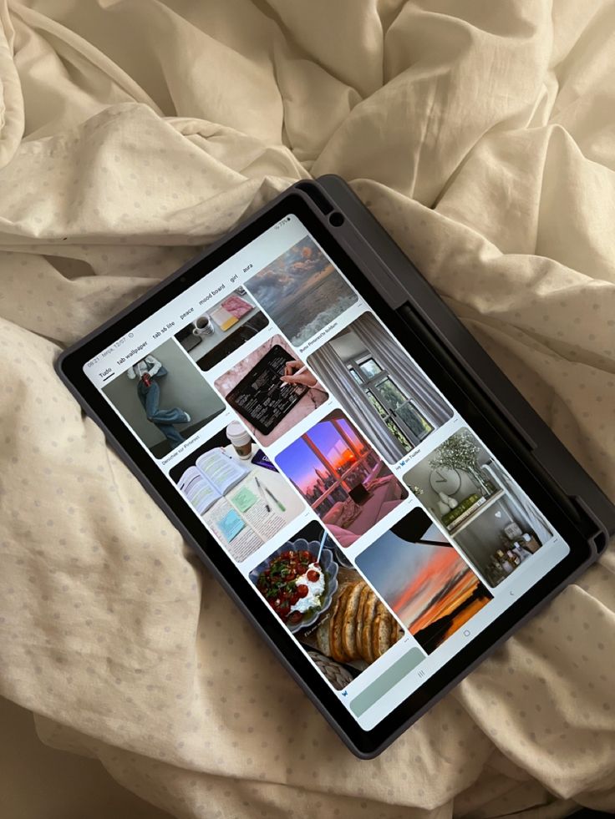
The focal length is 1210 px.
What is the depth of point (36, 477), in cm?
56.2
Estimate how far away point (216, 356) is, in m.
0.59
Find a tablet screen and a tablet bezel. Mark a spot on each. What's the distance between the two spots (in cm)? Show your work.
Tablet screen: at (326, 466), depth ≈ 58.7 cm
Tablet bezel: at (223, 560), depth ≈ 58.3 cm
Offset in the image plane ≈ 6.7 cm
Depth offset = 58.7 - 58.3 = 0.4 cm
Straight-line distance = √(offset in the image plane² + depth offset²) = √(6.7² + 0.4²) = 6.7 cm
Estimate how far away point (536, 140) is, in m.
0.62
